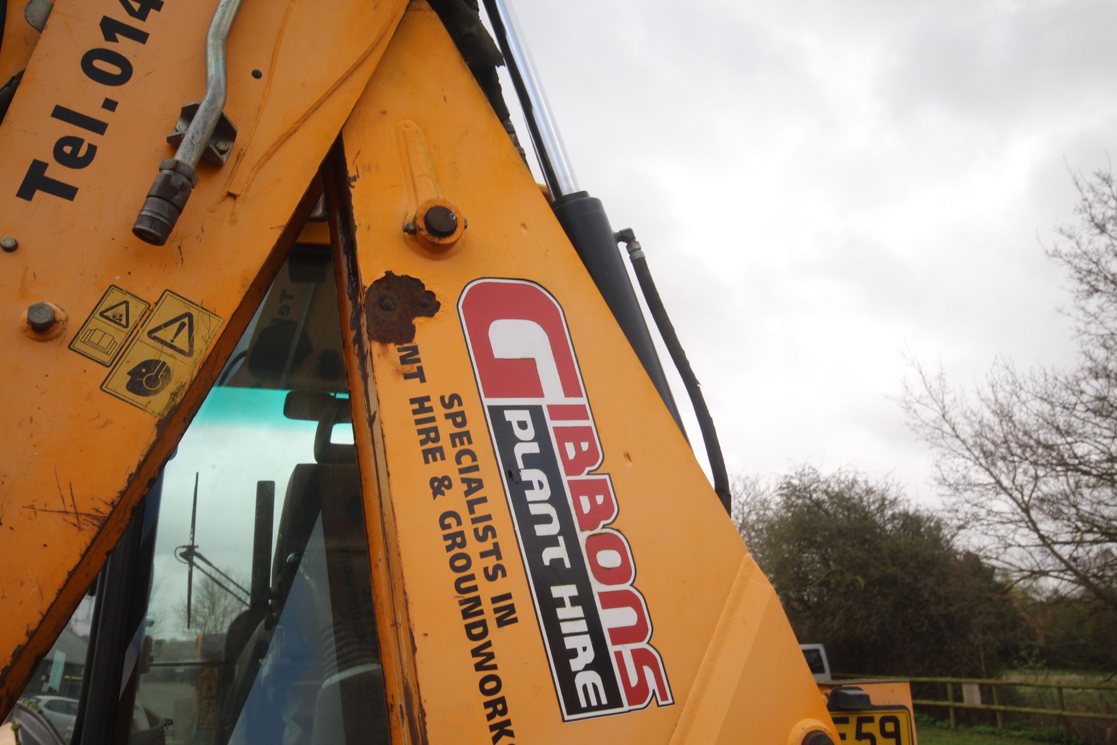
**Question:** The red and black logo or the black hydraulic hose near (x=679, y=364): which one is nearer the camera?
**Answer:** red and black logo

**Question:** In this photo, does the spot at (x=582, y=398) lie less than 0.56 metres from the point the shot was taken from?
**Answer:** No

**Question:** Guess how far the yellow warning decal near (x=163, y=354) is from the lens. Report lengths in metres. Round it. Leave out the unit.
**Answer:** 1.1

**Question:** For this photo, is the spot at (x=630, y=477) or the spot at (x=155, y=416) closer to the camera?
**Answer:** spot at (x=155, y=416)

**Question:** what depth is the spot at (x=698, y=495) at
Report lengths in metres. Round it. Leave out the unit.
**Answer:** 1.4

